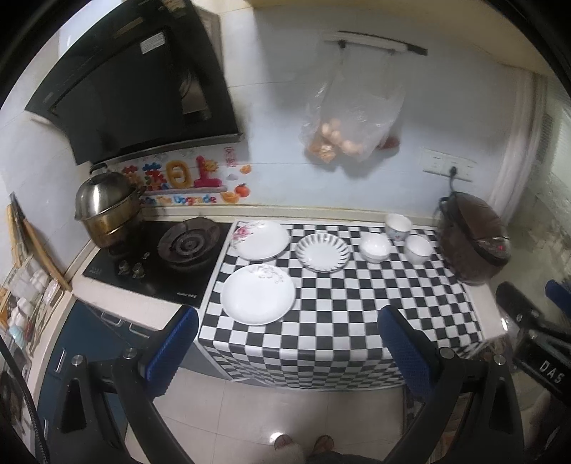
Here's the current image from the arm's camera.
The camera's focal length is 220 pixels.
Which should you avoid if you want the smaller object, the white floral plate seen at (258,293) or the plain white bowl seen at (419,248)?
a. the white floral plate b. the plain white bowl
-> a
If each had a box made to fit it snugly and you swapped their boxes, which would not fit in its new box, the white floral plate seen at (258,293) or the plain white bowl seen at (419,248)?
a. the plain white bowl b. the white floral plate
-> b
